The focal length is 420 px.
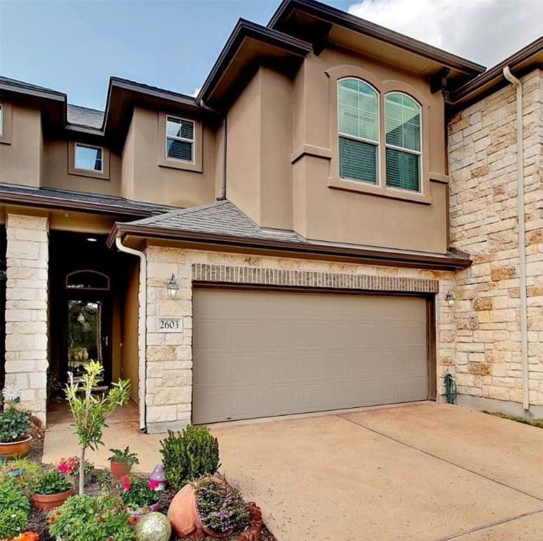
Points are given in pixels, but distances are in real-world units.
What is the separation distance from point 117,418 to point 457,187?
7.76 metres

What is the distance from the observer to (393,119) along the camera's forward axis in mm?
8156

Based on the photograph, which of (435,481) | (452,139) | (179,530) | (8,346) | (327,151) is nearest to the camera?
(179,530)

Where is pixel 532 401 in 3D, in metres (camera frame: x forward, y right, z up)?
(6.94, 4.30, -2.16)

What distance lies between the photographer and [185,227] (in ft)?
20.6

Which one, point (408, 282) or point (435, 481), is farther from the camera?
point (408, 282)

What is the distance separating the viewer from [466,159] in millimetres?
8445

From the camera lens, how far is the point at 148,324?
20.0ft

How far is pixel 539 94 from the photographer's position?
714 cm

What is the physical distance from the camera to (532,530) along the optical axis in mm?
3383

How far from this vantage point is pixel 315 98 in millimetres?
7398

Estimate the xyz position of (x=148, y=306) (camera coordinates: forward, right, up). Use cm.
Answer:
(612, -178, -53)

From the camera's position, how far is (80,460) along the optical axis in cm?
366

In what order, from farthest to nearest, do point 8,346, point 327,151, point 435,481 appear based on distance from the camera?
point 327,151 > point 8,346 > point 435,481

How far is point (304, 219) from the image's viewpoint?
7.26m

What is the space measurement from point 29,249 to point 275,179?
4.16 m

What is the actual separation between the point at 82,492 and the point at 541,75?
8.80 meters

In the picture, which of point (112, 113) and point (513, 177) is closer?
point (513, 177)

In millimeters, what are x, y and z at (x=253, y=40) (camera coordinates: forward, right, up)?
(6941, -290, 3787)

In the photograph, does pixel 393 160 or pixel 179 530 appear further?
pixel 393 160

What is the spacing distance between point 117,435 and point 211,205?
13.8 feet

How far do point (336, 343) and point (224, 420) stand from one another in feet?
7.84

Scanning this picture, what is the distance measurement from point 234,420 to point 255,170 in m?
4.26
